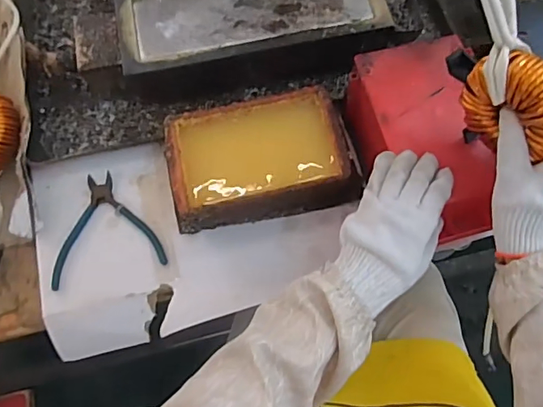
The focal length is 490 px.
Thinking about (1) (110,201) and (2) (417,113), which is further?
(1) (110,201)

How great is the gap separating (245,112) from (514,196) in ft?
1.09

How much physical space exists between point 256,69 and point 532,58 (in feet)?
1.17

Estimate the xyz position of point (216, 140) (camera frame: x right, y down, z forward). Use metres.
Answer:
(-0.065, -0.078, 0.616)

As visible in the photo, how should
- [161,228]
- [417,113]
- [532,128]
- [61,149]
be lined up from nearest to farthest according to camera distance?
[532,128] < [417,113] < [161,228] < [61,149]

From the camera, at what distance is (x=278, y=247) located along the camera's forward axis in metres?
0.61

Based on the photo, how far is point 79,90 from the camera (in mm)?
709

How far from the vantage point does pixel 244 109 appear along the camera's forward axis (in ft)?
2.01

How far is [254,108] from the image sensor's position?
61.1 cm

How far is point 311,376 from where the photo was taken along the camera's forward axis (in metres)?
0.40

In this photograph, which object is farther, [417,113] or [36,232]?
[36,232]

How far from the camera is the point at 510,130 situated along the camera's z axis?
0.41 metres

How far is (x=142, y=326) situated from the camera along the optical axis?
59.7cm

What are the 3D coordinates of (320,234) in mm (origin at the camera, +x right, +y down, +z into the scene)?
(63, 38, 605)

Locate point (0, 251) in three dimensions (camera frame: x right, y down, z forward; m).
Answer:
(-0.324, 0.057, 0.650)

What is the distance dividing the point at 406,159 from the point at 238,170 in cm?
22.0

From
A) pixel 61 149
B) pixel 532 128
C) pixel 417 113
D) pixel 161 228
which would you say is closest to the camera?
pixel 532 128

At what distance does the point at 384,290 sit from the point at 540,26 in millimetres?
493

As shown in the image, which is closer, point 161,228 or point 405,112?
point 405,112

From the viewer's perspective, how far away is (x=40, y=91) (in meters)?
0.71

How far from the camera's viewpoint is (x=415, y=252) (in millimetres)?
432

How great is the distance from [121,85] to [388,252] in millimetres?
440

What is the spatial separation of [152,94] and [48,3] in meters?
0.24
